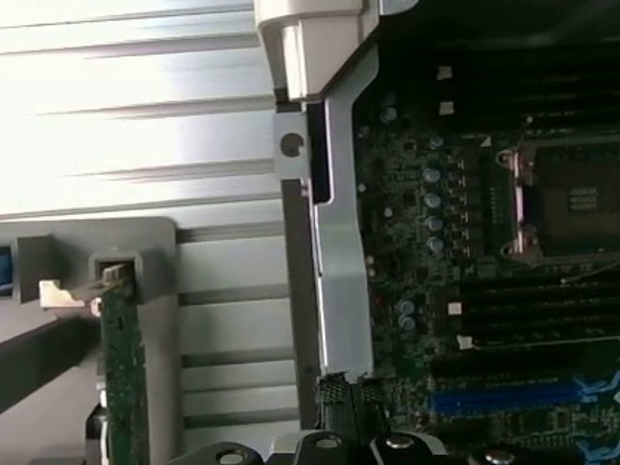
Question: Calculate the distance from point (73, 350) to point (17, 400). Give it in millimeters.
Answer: 79 mm

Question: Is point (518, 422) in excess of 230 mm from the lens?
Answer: yes

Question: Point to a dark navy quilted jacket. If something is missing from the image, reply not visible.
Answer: not visible

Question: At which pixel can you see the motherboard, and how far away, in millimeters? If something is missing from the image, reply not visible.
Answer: (557, 310), 348 mm

